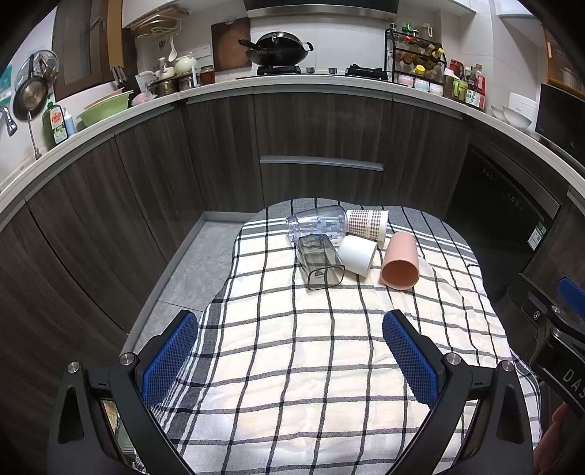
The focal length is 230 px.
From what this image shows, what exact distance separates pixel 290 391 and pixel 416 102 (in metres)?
1.06

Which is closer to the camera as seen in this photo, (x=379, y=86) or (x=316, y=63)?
(x=379, y=86)

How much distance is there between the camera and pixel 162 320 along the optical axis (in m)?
0.86

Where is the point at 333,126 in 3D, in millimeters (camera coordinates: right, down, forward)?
(190, -520, 857)

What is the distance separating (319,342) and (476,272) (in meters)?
0.41

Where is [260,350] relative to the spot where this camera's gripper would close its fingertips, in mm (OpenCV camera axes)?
(-44, 122, 184)

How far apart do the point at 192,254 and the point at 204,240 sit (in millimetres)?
125

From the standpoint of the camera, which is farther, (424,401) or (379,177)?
(379,177)

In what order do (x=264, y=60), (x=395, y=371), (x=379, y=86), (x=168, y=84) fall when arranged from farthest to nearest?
(x=168, y=84) → (x=264, y=60) → (x=379, y=86) → (x=395, y=371)

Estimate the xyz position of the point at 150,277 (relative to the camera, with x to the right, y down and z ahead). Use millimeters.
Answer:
(-617, 136, 850)

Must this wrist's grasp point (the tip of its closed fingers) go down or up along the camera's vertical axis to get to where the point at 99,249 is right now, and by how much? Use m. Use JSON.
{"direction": "up", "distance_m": 0.029}

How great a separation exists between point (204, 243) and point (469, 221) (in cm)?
137.5

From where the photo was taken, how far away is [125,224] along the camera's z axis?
67.3 cm

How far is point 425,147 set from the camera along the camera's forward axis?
0.82 m

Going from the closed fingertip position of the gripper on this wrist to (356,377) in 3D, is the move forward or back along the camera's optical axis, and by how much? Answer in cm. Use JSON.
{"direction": "forward", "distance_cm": 14.3}

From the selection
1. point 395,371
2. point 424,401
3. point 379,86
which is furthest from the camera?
point 379,86

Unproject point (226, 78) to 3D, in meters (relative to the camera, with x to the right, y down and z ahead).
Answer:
(-0.428, -1.143, 1.164)

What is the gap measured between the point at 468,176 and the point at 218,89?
1.18 metres

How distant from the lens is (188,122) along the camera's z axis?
2.989ft

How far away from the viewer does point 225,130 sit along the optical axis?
0.93m

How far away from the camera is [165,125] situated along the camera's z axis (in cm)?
79.2

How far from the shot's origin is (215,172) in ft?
3.62

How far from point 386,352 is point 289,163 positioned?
92.4 cm

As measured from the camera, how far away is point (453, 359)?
0.06 metres

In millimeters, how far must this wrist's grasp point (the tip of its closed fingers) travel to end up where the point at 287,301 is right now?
255

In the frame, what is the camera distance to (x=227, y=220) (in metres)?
1.33

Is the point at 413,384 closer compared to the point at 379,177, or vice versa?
the point at 413,384
